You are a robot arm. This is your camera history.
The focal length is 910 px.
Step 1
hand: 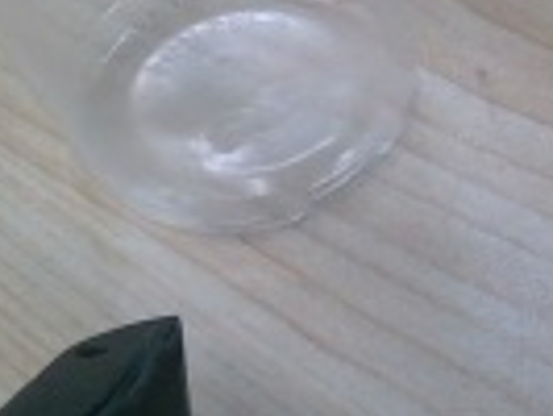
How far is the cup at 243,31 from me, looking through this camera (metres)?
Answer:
Looks like 0.140 meters.
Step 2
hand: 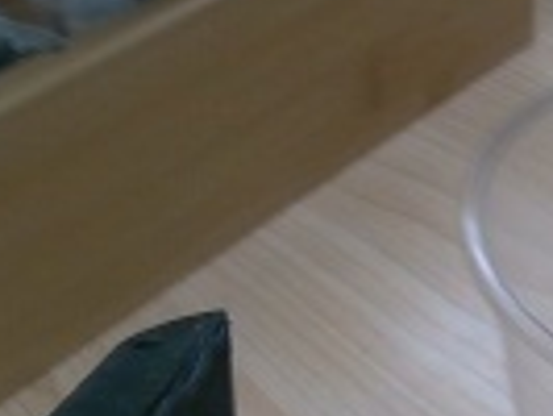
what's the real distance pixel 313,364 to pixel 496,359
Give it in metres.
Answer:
Somewhere around 0.047 meters.
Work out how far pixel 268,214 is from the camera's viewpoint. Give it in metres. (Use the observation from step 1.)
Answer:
Close to 0.123 meters.
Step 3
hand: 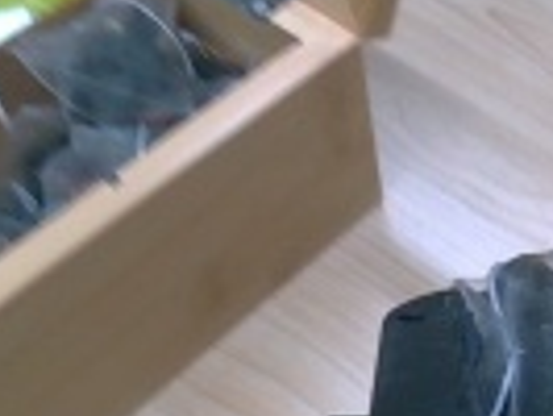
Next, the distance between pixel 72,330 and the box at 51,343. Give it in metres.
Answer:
I'd say 0.006 meters.
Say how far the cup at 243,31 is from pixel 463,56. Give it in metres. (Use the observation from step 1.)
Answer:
Somewhere around 0.033 meters.
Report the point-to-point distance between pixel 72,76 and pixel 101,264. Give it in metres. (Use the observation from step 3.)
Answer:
Best guess: 0.067 meters.
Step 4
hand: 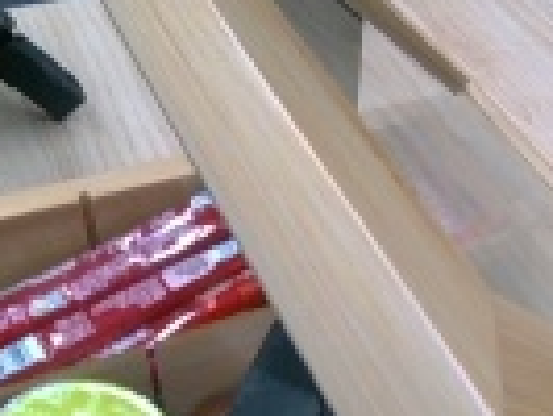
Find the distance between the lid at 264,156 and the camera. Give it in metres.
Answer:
Looks like 0.086 meters.
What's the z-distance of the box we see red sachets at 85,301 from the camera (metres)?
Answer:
Depth: 0.312 meters.
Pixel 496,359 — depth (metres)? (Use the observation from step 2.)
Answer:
About 0.223 meters.
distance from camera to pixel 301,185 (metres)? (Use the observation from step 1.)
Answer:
About 0.124 meters.
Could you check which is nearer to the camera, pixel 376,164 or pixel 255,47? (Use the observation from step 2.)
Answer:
Pixel 255,47.
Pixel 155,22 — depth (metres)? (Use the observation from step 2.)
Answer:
About 0.220 meters from the camera.
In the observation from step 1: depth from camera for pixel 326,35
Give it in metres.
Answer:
Looks like 0.139 meters.
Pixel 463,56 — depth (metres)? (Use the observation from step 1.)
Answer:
The depth is 0.135 meters.
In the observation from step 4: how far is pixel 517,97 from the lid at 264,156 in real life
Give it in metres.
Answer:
Around 0.435 meters.
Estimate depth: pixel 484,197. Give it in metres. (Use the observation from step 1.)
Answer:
The depth is 0.120 meters.
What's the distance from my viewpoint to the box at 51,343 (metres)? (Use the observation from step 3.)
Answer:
Looks like 0.248 meters.
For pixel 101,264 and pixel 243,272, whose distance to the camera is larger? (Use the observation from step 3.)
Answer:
Pixel 243,272.
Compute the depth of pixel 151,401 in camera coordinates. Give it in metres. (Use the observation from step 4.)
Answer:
I'd say 0.291 meters.
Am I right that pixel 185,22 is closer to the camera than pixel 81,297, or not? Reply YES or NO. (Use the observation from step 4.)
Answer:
YES.
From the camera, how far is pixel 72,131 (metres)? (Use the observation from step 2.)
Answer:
Estimated at 0.220 meters.
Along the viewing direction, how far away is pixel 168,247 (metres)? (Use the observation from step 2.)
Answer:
About 0.255 meters from the camera.
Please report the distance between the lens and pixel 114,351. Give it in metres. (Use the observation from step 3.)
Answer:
0.265 meters.
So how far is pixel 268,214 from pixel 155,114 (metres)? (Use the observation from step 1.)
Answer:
Roughly 0.023 meters in a straight line.
